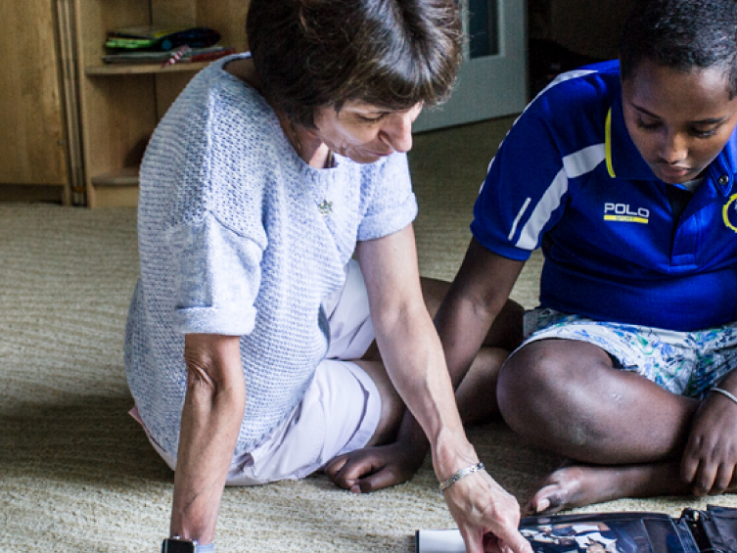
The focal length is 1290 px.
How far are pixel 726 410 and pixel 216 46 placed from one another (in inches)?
84.4

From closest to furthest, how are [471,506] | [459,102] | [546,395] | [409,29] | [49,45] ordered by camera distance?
[409,29] → [471,506] → [546,395] → [49,45] → [459,102]

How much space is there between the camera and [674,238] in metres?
1.34

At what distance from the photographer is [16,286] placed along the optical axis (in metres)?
2.39

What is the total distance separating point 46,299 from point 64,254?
384mm

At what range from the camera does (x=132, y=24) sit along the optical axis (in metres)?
3.25

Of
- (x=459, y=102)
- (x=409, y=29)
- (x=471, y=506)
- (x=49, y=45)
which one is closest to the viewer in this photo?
(x=409, y=29)

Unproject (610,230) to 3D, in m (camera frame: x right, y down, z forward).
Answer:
(0.25, -0.05, 1.35)

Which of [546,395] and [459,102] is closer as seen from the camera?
[546,395]

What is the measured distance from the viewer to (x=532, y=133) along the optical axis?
132 centimetres

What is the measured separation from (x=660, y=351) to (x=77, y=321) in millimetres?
1082

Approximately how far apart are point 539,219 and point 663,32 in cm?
27

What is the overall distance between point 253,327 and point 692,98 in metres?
0.44

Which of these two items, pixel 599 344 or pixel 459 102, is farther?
pixel 459 102

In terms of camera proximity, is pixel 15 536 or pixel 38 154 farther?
pixel 38 154

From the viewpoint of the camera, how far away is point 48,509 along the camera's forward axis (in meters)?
1.38

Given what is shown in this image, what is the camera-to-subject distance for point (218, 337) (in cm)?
102

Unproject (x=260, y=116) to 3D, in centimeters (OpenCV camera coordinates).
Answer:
(-9, -13, 106)

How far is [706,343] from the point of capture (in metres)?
1.41

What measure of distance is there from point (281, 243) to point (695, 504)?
529 mm

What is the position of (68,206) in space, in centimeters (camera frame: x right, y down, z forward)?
(-76, -18, 324)

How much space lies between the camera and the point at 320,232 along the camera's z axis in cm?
114

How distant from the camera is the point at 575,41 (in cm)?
497
